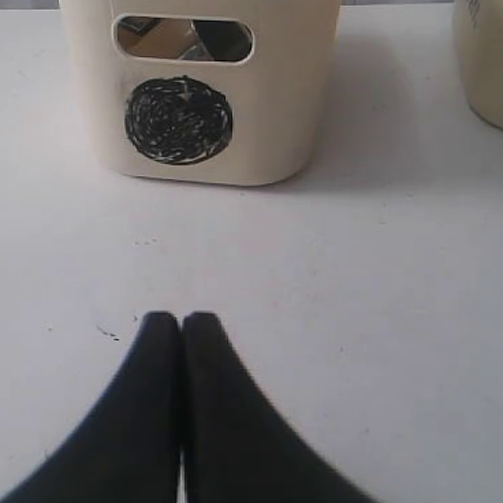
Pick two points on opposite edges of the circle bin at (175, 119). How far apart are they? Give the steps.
Actual size ≈ 15.4 cm
Opposite edges: (67, 34), (334, 34)
Size in the image = 334 - 67 = 267 px
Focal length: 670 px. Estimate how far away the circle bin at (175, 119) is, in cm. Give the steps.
Depth = focal length × actual size / size in the image = 670 × 15.4 / 267 = 38.6 cm
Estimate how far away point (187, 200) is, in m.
0.429
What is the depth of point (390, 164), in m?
0.460
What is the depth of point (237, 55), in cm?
38.5
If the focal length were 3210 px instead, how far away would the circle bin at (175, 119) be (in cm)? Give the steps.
Depth = focal length × actual size / size in the image = 3210 × 15.4 / 267 = 185.1 cm
